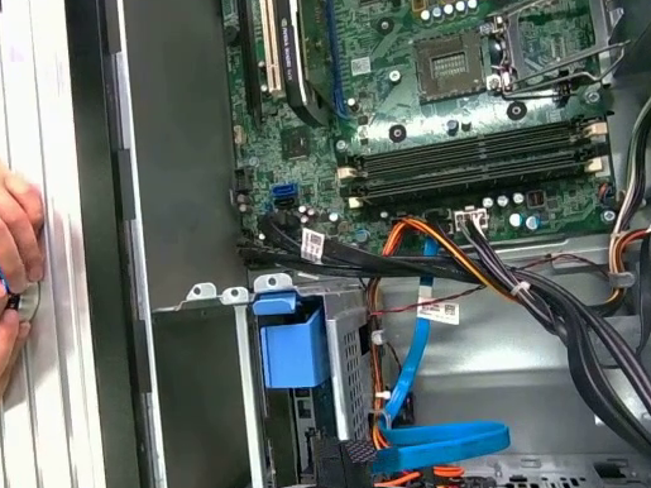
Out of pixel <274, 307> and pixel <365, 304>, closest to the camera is pixel <274, 307>.
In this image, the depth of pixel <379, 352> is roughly 28.2 cm.
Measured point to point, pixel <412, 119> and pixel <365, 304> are 13.4 cm apart.
